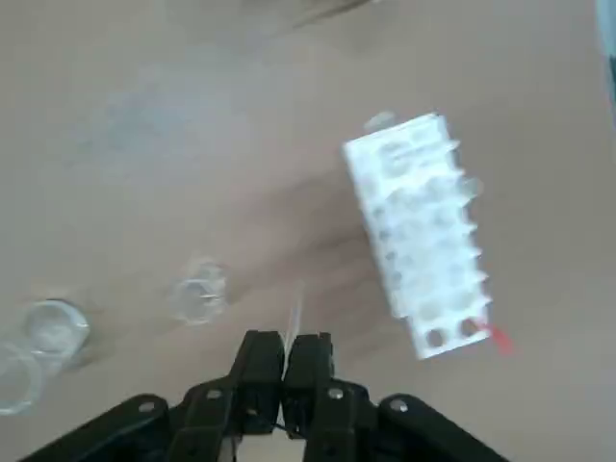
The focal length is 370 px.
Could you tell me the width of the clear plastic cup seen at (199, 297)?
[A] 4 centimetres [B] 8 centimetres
B
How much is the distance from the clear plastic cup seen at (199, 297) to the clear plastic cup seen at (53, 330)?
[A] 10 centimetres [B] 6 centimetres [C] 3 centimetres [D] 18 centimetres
D
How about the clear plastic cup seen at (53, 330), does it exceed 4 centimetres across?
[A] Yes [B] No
A
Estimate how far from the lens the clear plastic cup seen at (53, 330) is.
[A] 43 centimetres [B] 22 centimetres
A
